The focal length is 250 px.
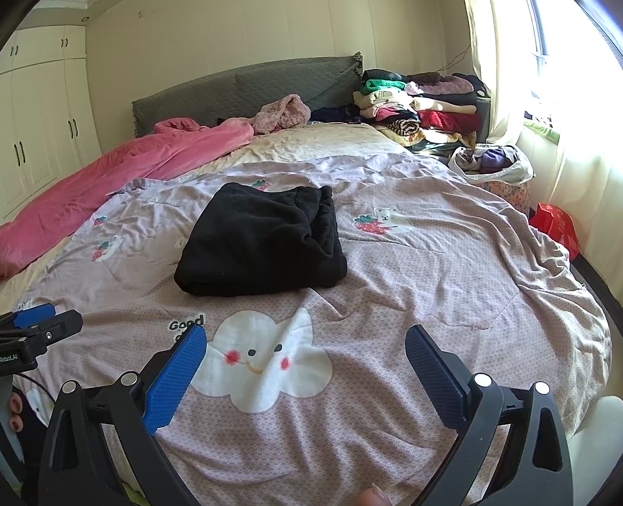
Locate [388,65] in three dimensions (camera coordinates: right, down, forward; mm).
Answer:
(750, -1811, 1798)

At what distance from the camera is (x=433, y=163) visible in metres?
0.636

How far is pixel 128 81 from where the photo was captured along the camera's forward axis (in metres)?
1.575

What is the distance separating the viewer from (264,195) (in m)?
0.399

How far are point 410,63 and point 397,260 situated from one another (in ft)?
8.350

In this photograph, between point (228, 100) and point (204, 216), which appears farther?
point (228, 100)

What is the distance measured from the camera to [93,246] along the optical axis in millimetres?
421

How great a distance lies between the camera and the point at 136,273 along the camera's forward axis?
33.0 centimetres

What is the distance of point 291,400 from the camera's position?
0.176 meters

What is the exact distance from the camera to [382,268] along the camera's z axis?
276 millimetres

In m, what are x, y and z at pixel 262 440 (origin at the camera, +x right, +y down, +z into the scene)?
(-0.036, 0.143, 0.147)

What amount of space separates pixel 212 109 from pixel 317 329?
86.91 inches

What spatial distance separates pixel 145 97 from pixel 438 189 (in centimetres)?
265.3

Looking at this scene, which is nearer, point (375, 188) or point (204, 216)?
point (204, 216)

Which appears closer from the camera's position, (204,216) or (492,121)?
(204,216)

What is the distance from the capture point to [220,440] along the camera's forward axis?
0.145 meters

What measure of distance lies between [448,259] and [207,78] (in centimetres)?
240.1

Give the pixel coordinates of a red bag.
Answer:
[556, 223]
